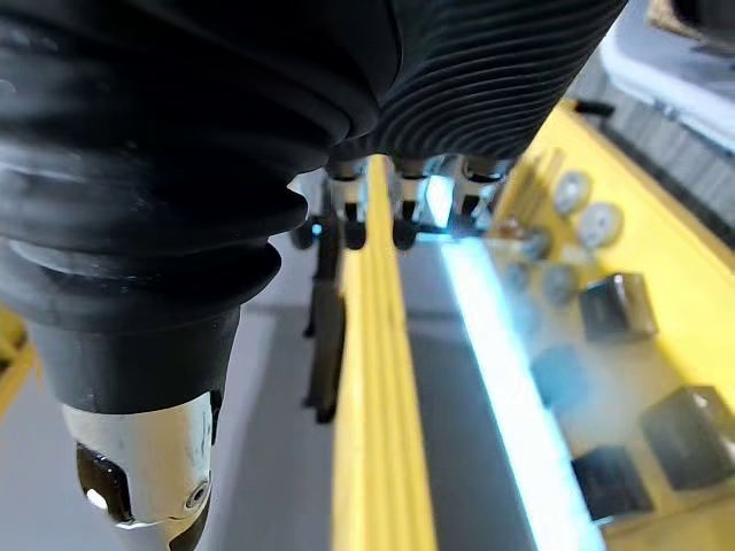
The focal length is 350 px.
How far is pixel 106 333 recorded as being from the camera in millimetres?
54

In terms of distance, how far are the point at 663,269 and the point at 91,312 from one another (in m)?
0.659

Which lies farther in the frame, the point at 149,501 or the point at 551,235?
the point at 551,235

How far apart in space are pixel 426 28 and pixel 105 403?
0.081 m

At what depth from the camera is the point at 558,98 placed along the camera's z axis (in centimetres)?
7.6

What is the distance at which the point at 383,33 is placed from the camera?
0.047m

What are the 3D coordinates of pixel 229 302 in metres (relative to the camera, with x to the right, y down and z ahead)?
(-0.023, 0.002, 0.060)

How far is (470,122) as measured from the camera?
7.5 cm

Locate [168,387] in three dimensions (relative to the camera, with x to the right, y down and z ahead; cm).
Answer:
(-3.6, 1.8, 6.4)

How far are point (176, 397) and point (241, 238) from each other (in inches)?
1.38

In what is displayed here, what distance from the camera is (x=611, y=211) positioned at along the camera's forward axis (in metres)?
0.591

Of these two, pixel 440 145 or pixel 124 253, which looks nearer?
pixel 124 253

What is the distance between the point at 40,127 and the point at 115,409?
1.86 inches

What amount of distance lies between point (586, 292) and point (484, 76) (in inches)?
26.19

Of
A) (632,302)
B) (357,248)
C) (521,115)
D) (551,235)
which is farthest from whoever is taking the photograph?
(551,235)

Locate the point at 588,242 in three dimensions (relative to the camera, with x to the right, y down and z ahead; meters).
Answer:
(0.412, -0.087, 0.631)

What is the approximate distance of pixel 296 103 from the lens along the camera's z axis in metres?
0.050

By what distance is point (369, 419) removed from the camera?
0.302 metres

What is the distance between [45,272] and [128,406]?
0.088ft

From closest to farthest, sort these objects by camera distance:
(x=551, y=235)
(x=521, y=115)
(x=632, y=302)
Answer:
1. (x=521, y=115)
2. (x=632, y=302)
3. (x=551, y=235)

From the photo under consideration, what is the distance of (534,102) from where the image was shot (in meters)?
0.072

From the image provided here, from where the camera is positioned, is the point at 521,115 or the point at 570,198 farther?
the point at 570,198

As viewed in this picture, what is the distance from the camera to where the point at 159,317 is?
54mm
